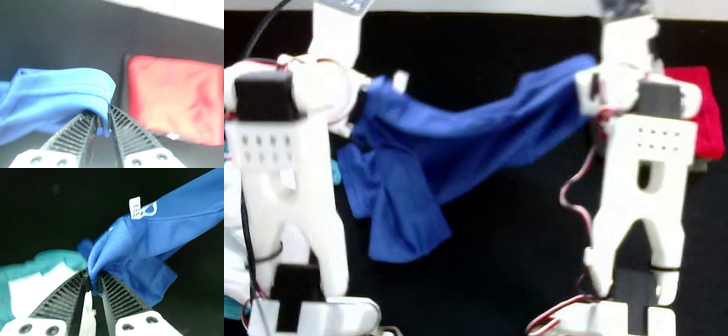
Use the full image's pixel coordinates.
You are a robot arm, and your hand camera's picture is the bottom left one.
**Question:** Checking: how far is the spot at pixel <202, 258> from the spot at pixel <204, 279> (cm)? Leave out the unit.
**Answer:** 3.7

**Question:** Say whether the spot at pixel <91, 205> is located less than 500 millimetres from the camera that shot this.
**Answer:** Yes.

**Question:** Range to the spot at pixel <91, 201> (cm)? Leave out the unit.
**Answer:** 32.0

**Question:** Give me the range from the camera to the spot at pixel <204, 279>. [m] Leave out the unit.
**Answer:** 0.282

